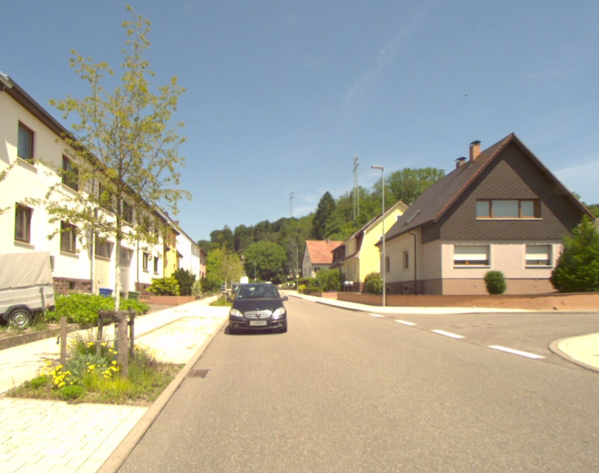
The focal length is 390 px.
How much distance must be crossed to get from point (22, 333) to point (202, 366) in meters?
4.44

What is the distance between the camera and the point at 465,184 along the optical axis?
84.0ft

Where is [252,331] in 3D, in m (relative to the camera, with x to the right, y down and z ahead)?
(-1.43, 2.80, 11.25)

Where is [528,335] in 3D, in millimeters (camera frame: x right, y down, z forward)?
(6582, 2932, 11965)

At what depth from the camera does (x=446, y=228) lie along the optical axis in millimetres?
24898

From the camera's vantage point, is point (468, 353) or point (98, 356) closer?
point (98, 356)

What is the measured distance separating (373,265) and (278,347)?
116 feet

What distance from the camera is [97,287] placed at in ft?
64.6

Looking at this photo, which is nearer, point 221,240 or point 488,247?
point 488,247

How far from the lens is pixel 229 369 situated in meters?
7.34

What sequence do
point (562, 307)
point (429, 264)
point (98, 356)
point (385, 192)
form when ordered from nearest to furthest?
point (98, 356), point (562, 307), point (385, 192), point (429, 264)

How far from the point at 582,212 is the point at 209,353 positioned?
25064 millimetres

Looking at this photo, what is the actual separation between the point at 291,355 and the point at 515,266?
20854 millimetres

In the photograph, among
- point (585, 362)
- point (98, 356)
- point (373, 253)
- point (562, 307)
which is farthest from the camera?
point (373, 253)

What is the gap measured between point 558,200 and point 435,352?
2085cm

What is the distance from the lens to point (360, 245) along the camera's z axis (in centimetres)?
4512

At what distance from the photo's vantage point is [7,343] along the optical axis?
302 inches

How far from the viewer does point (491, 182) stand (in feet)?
83.6

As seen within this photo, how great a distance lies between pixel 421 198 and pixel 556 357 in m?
28.9

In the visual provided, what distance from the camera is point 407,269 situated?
30163 mm

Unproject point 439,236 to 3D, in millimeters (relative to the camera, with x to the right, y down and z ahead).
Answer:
(8293, 175, 25134)

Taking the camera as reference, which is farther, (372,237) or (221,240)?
(372,237)

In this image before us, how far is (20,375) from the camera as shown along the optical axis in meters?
5.90
